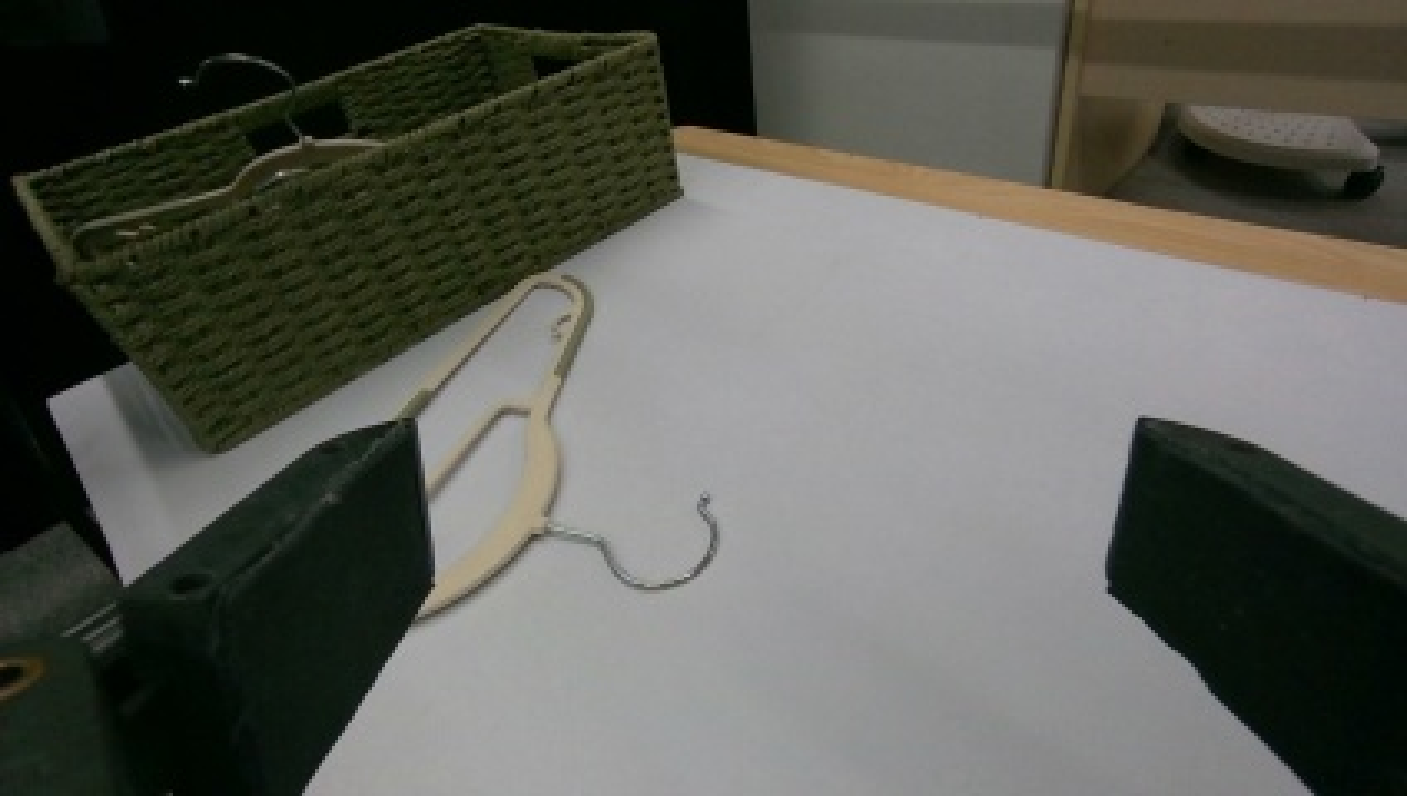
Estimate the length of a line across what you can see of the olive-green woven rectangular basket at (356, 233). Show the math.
Physical size ≈ 37.2 cm
Opposite edges: (96, 320), (672, 129)
Apparent size = √((672 - 96)² + (320 - 129)²) = 607 px
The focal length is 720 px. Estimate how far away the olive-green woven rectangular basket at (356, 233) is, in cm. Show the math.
Distance = focal length × physical size / apparent size = 720 × 37.2 / 607 = 44.1 cm
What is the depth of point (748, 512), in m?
0.311
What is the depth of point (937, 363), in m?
0.366
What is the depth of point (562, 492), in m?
0.340
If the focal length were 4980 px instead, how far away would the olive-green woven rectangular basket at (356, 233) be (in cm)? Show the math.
Distance = focal length × physical size / apparent size = 4980 × 37.2 / 607 = 305.2 cm
